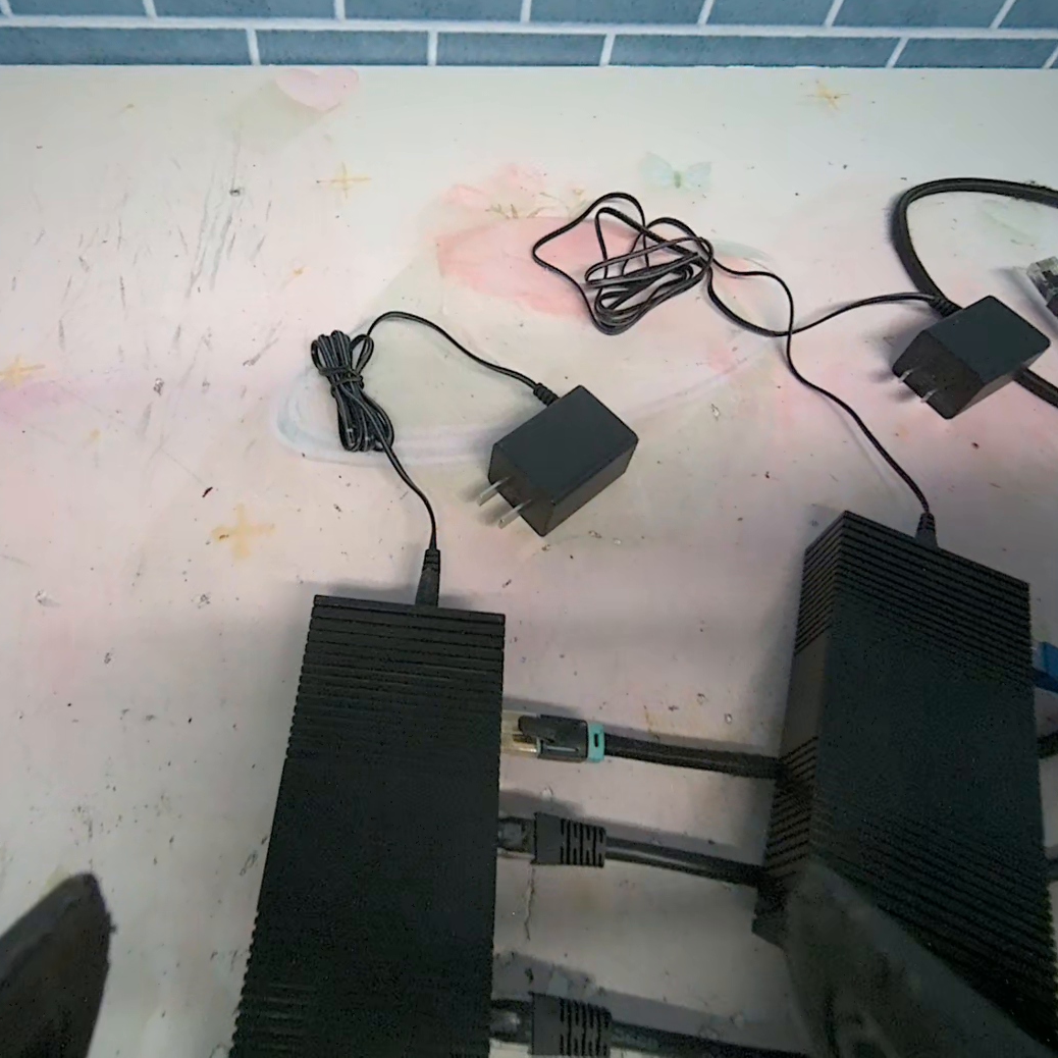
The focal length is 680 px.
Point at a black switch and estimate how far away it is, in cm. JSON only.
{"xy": [387, 789], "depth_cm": 20.4}
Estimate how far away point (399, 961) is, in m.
0.183
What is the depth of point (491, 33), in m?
0.480
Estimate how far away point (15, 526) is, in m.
0.275
